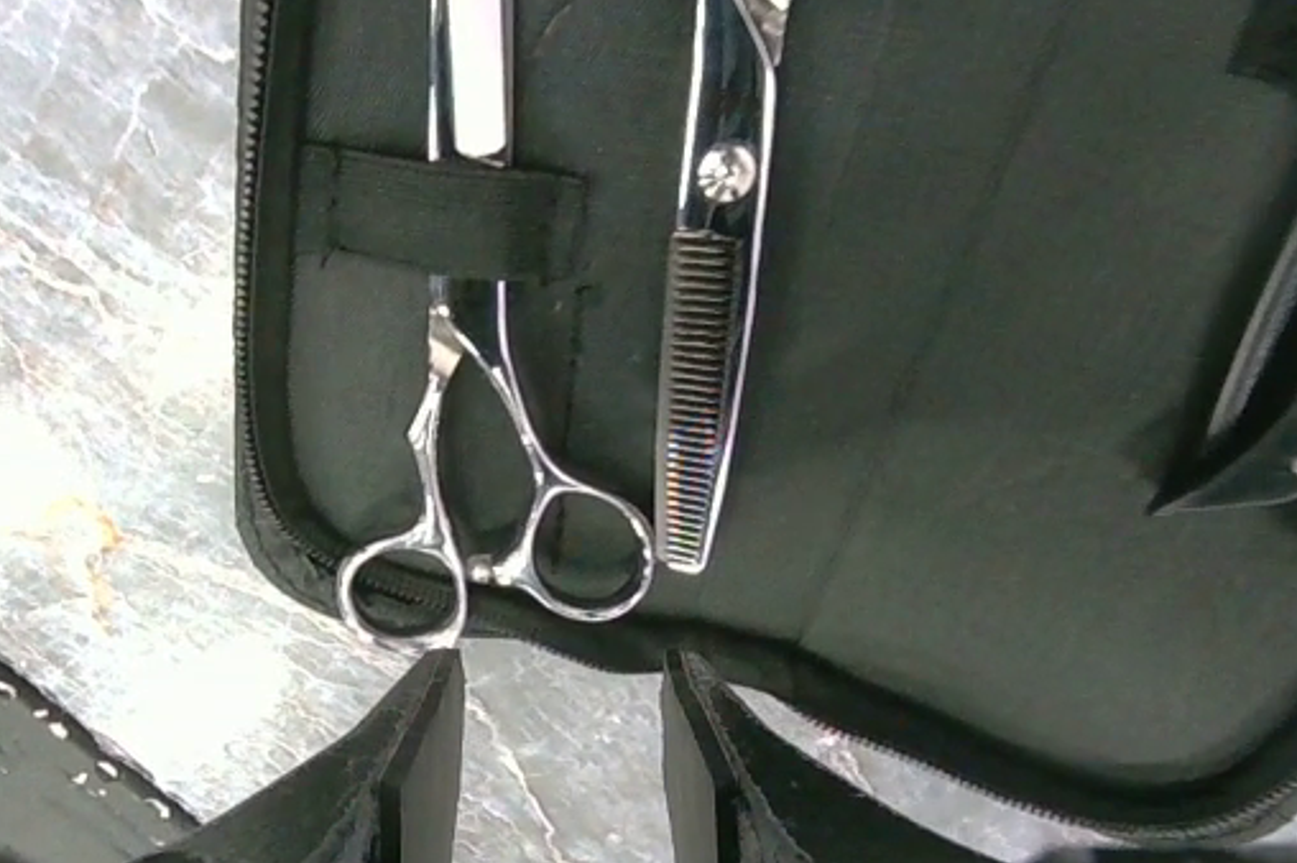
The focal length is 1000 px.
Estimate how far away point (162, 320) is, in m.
0.160
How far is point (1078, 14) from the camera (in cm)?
13.2
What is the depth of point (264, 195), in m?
0.146
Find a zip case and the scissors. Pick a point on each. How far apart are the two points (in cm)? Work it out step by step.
Zip case: at (1060, 243), depth ≈ 14.9 cm
Scissors: at (471, 6), depth ≈ 13.1 cm
Gap across the image ≈ 9.0 cm
Depth gap = 14.9 − 13.1 = 1.8 cm
Total distance = √(gap across the image² + depth gap²) = √(9.0² + 1.8²) = 9.2 cm
